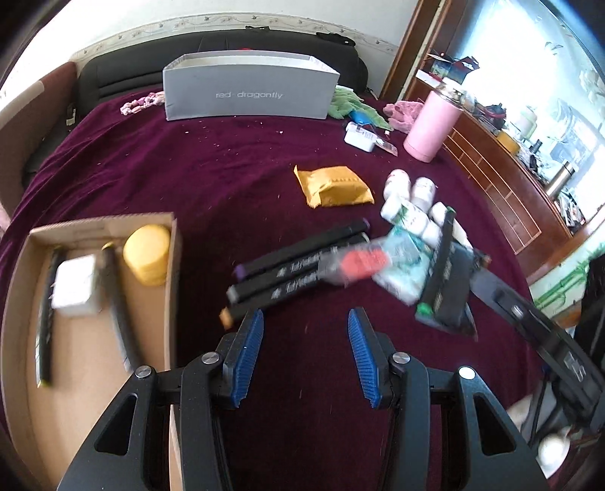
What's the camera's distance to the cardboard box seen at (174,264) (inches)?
5.9in
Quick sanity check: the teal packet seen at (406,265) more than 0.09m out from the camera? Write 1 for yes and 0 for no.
1
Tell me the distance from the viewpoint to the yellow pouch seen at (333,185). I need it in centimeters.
23.2cm
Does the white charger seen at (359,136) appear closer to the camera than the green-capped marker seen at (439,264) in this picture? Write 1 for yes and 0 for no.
0
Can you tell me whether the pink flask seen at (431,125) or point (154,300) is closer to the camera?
Point (154,300)
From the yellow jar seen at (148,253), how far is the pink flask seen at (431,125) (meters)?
0.450m
